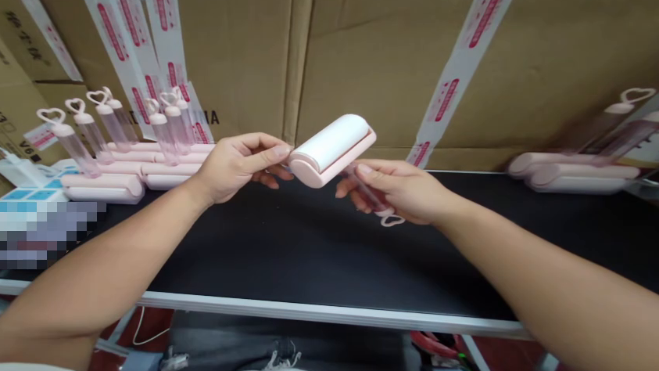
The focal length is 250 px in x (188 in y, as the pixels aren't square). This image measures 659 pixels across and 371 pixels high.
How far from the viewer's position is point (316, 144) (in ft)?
0.907

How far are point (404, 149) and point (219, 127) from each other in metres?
0.370

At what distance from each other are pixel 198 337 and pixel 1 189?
483 mm

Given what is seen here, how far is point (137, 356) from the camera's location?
287 mm

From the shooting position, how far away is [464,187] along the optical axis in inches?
27.15

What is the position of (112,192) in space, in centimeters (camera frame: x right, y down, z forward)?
(-33.3, 0.7, 31.2)

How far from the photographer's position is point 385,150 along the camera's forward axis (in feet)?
1.889

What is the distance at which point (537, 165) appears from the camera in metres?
0.594

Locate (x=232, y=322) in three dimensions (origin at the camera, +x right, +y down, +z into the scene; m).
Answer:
(-0.169, 0.329, 0.385)

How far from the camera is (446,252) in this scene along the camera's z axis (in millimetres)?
395

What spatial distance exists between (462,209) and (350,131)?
0.507 feet

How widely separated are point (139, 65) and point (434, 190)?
1.621 ft

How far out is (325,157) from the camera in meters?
0.278

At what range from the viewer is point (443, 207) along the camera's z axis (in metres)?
0.299

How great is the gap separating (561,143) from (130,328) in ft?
4.384

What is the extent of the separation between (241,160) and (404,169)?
178 millimetres

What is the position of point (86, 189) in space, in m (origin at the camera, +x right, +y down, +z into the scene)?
(-0.381, 0.000, 0.306)

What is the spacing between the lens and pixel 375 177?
0.991 feet
